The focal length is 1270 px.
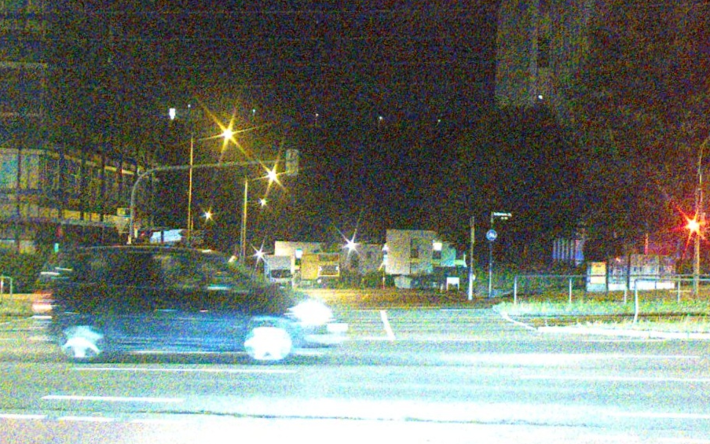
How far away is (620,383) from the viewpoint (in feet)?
52.3

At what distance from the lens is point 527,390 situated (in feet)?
49.5

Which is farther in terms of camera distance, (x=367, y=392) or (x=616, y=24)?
(x=616, y=24)

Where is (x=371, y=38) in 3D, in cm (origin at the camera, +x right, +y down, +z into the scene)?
(41, -430, 3133)

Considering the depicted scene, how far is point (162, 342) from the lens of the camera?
1836 centimetres

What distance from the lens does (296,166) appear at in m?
53.1

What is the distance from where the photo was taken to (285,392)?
14617 mm

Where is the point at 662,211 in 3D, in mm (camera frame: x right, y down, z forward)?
(12506, -414, 50786)

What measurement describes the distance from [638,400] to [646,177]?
37411mm

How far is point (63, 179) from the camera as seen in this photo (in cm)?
6113

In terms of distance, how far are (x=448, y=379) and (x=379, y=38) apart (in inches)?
635

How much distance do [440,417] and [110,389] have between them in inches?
169

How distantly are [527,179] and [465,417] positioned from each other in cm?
4600

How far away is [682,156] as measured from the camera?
50.8 meters

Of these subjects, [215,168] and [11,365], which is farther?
[215,168]

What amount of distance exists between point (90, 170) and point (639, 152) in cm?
3055

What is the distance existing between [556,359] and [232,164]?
115 feet

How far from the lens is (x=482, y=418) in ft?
41.9

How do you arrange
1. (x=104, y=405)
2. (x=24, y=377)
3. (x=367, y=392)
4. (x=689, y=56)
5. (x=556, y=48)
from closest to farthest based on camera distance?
(x=104, y=405) → (x=367, y=392) → (x=24, y=377) → (x=689, y=56) → (x=556, y=48)

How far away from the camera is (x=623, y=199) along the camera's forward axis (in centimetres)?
5189

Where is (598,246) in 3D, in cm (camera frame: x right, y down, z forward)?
(1180, 110, 6079)

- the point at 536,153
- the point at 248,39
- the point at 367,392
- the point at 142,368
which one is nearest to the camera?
the point at 367,392

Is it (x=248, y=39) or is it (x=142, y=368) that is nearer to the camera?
(x=142, y=368)
